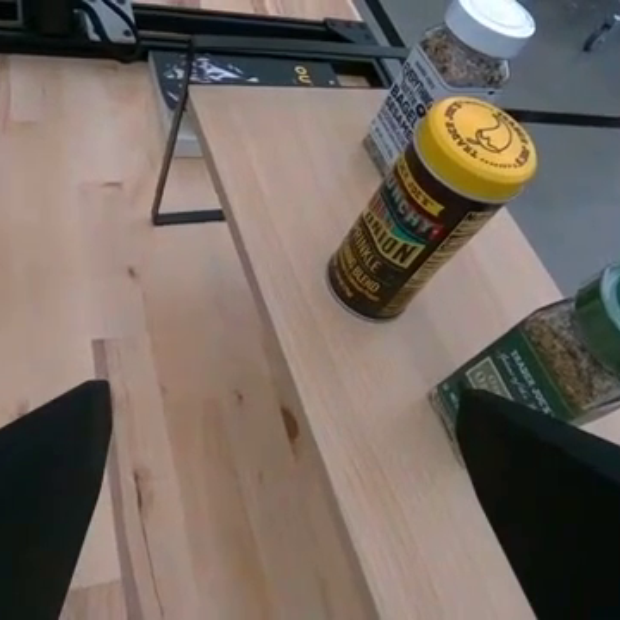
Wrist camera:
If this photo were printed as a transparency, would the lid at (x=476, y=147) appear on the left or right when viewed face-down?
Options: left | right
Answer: left
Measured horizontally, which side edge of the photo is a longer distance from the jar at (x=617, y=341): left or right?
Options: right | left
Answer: left
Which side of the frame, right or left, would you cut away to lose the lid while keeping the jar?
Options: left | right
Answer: left
